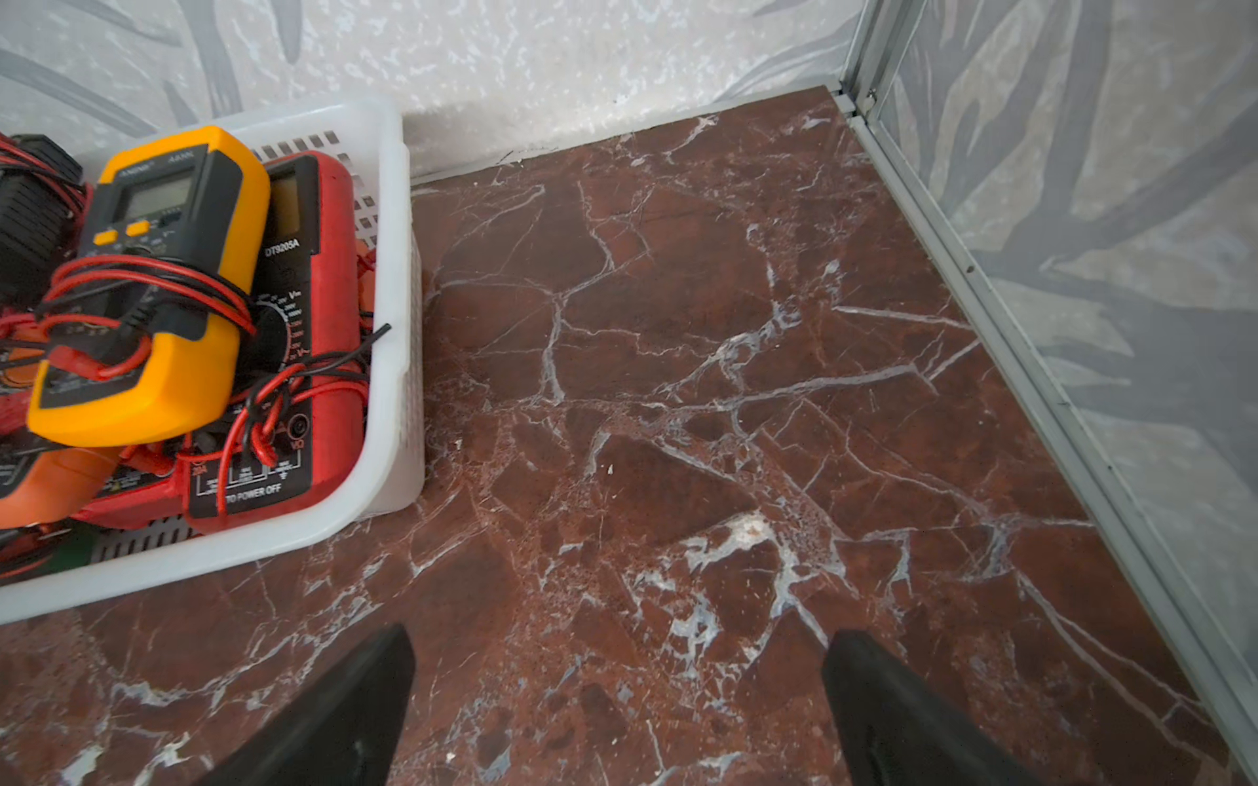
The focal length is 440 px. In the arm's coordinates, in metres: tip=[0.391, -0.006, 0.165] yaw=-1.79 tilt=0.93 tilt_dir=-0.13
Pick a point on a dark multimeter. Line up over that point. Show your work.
Dark multimeter: at (181, 198)
Spot straight below the gripper: (652, 636)
Error right in the image: about -0.207 m
Error up in the image: about 0.169 m
Image right, in the arm's axes = (cos(yaw), sin(yaw)) = (cos(-1.79), sin(-1.79)) = (-0.217, -0.976)
Image up, in the arm's axes = (-sin(yaw), cos(yaw)) = (0.976, -0.217)
Move = error right * image right + error up * image up = -0.207 * (-0.217, -0.976) + 0.169 * (0.976, -0.217) = (0.210, 0.165) m
Goal = tip + move = (0.391, -0.006) + (0.210, 0.165) = (0.601, 0.159) m
Length of the move = sqrt(0.210^2 + 0.165^2) = 0.267 m
Already lined up (within 0.02 m)? 0.267 >= 0.02, so no
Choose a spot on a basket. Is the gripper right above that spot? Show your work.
Basket: at (343, 126)
Spot straight below the gripper: (652, 636)
Error right in the image: about -0.186 m
Error up in the image: about 0.274 m
Image right, in the arm's axes = (cos(yaw), sin(yaw)) = (cos(-1.79), sin(-1.79)) = (-0.217, -0.976)
Image up, in the arm's axes = (-sin(yaw), cos(yaw)) = (0.976, -0.217)
Move = error right * image right + error up * image up = -0.186 * (-0.217, -0.976) + 0.274 * (0.976, -0.217) = (0.308, 0.122) m
Goal = tip + move = (0.391, -0.006) + (0.308, 0.122) = (0.699, 0.116) m
Length of the move = sqrt(0.308^2 + 0.122^2) = 0.331 m
Lined up (within 0.02 m)? 0.331 >= 0.02, so no
